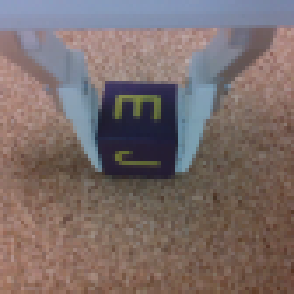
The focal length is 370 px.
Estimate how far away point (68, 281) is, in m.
0.160
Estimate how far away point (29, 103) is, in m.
0.214
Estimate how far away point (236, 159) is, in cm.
19.0
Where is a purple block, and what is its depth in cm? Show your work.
Pixel: (138, 131)
Endpoints: (99, 129), (176, 129)
Apparent size = 176 - 99 = 77 px
True size: about 3.5 cm
Depth = focal length * true size / apparent size = 370 * 3.5 / 77 = 16.8 cm
